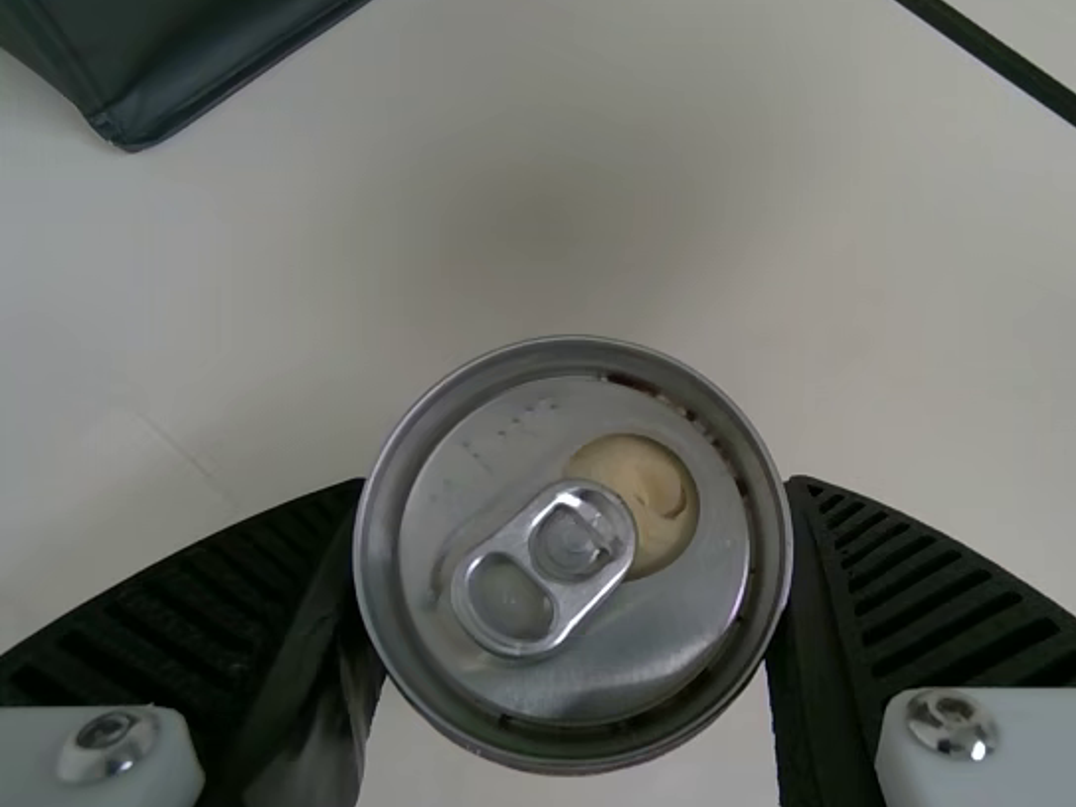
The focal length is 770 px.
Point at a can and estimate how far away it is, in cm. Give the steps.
Position in the image: (574, 554)
Opposite edges: (355, 554), (790, 554)
Size in pixels = 790 - 355 = 435 px
Real size: about 5.7 cm
Depth = focal length * real size / size in pixels = 770 * 5.7 / 435 = 10.1 cm
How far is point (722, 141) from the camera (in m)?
0.310
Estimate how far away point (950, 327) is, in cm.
29.8
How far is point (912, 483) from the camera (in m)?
0.276
